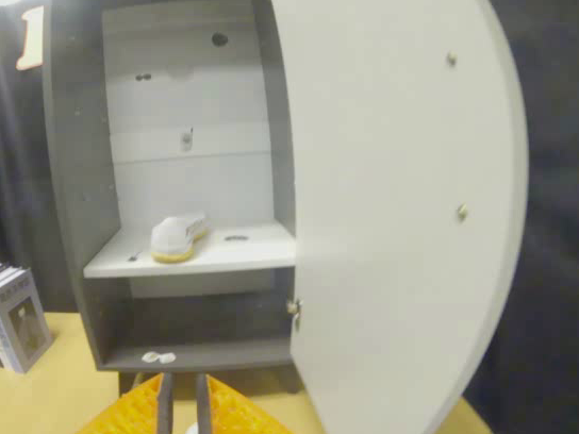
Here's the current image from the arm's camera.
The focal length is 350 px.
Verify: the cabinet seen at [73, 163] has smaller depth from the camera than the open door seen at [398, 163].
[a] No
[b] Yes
[a]
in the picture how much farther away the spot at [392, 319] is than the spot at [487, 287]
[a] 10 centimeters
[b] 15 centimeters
[a]
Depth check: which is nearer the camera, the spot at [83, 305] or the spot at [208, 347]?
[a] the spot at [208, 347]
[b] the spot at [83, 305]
[b]
